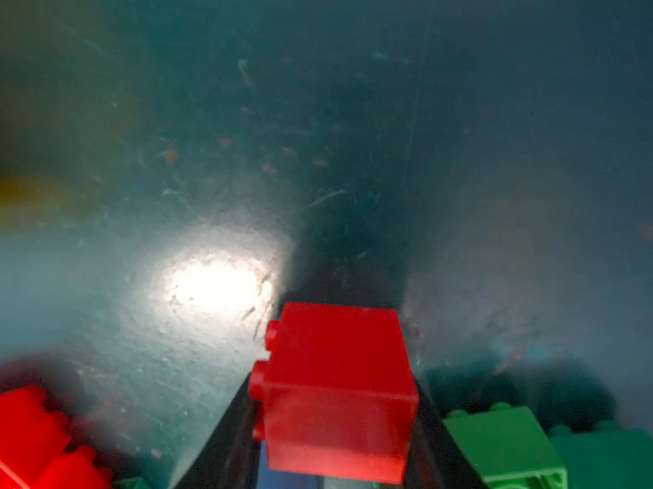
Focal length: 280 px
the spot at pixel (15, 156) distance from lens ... 8.0 centimeters
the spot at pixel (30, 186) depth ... 8.4 centimeters
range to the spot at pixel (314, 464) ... 7.9 centimeters
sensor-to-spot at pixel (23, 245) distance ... 9.2 centimeters
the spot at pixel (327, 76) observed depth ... 6.9 centimeters
